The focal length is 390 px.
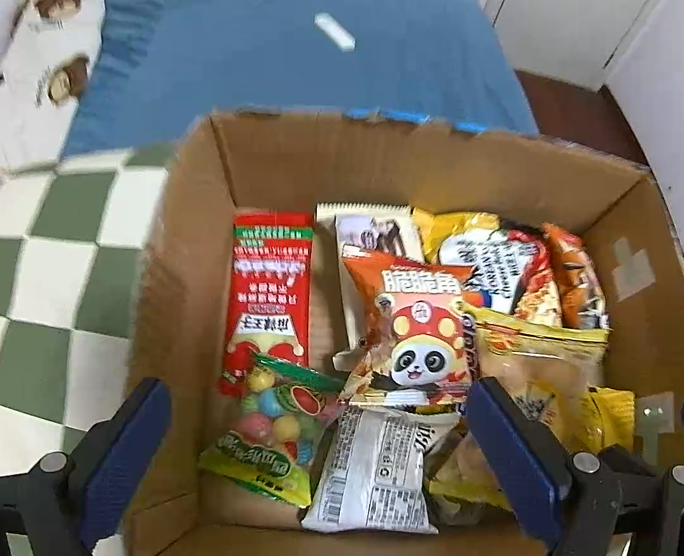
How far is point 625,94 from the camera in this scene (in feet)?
4.769

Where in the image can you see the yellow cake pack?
(538, 366)

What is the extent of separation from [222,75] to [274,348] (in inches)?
30.56

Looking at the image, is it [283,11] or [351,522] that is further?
[283,11]

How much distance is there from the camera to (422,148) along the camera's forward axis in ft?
0.760

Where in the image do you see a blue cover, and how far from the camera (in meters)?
(289,53), 0.833 meters

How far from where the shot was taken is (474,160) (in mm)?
239

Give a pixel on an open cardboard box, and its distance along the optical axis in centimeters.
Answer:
(653,283), 22.6 centimeters

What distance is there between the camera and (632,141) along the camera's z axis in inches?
59.06

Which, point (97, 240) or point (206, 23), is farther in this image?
point (206, 23)

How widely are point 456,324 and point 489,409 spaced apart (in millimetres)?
112

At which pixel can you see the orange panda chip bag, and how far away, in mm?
(410,328), 200 mm

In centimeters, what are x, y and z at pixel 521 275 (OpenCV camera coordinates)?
(12.7, -0.1, 25.7)

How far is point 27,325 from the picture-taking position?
0.234m

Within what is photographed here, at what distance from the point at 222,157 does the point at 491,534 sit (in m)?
0.292

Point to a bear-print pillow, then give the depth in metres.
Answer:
(53, 47), 0.665 metres

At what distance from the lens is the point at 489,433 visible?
0.318 feet

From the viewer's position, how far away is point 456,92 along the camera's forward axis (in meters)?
0.833

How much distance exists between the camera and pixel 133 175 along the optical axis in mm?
291

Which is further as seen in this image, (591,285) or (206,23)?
(206,23)

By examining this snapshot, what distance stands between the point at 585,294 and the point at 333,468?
0.695ft

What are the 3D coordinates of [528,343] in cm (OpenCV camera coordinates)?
(10.6, 3.8, 20.3)
